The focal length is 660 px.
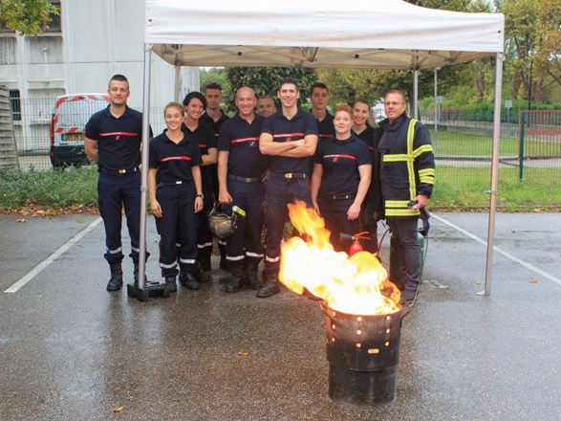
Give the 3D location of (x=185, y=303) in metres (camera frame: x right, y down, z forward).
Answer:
(-0.93, 0.91, 6.47)

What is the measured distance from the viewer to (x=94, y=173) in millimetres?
13721

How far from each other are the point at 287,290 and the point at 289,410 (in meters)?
2.89

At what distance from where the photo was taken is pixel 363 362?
13.4 feet

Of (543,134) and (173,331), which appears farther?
(543,134)

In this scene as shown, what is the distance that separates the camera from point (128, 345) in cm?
534

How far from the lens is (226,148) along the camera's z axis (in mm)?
6722

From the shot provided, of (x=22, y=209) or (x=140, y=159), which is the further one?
(x=22, y=209)

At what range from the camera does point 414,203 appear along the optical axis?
625cm

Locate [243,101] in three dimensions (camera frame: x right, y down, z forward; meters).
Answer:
(-0.38, -1.10, 6.66)

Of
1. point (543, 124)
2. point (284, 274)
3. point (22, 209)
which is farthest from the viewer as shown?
point (543, 124)

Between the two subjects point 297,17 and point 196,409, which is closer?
point 196,409

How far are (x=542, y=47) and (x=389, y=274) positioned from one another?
3575cm

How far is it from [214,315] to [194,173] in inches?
59.7

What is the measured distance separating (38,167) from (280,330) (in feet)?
37.9

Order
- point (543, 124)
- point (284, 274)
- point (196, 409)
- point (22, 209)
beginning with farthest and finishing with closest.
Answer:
point (543, 124), point (22, 209), point (284, 274), point (196, 409)

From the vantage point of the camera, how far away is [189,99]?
699cm

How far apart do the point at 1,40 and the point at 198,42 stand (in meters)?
24.4

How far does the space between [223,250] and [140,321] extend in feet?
6.66

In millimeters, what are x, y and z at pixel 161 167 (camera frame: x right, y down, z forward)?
(-1199, -427, 6640)

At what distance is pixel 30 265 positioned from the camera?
8.07 metres

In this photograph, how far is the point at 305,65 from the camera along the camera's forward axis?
361 inches

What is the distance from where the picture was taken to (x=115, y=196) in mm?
6692
